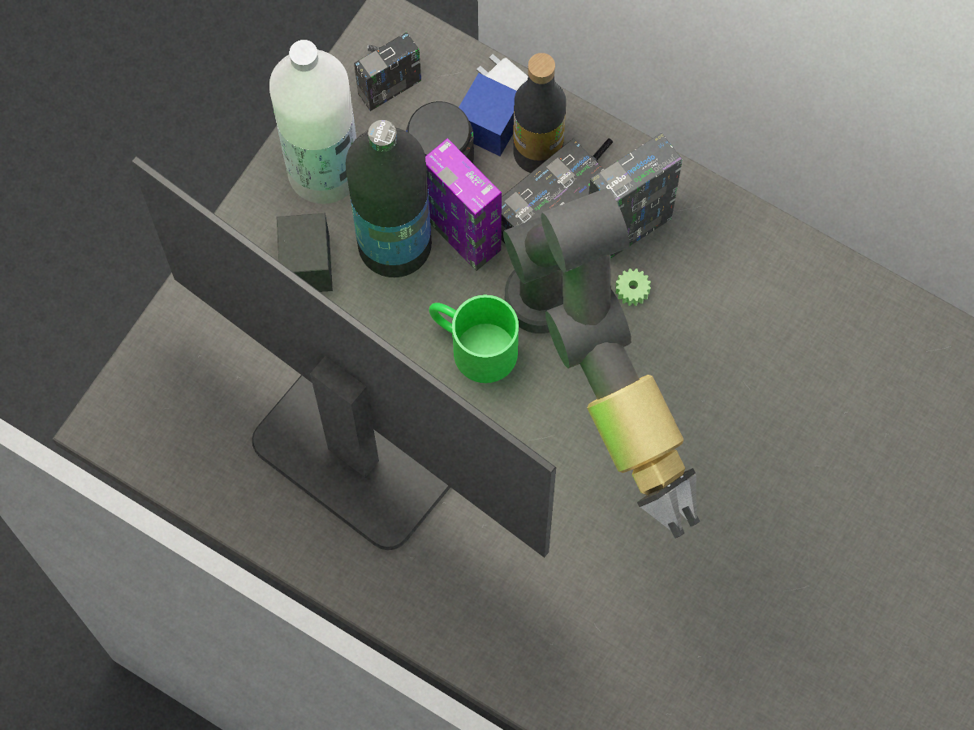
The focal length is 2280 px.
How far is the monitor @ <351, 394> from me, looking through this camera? 2.36 m.
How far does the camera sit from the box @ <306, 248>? 2.64 m.
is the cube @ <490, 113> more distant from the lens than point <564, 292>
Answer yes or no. Yes.
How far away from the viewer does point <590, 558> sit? 2.59 m.
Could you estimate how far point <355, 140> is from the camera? 2.50 m.
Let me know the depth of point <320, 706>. 2.49 m.
